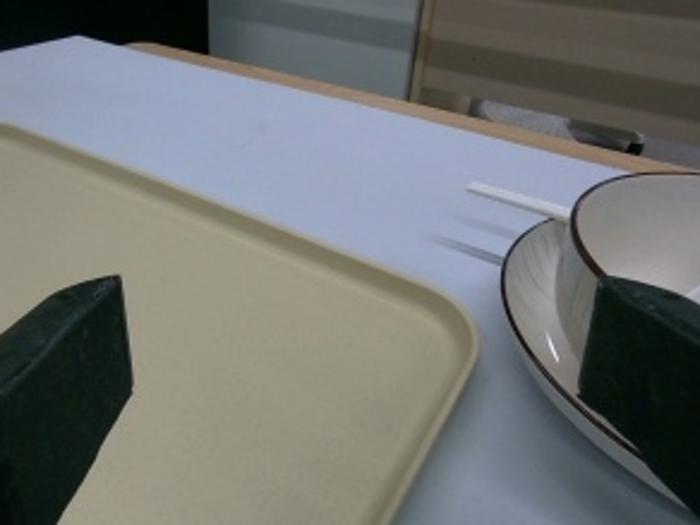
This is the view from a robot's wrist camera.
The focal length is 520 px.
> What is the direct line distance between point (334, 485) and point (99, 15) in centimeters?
147 centimetres.
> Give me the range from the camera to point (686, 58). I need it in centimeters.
116 centimetres.
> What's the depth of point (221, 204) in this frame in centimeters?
28 centimetres.
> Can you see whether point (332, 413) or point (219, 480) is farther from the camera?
Point (332, 413).
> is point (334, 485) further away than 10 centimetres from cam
Yes.
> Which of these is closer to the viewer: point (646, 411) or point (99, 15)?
Point (646, 411).
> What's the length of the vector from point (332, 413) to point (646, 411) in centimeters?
12 centimetres.
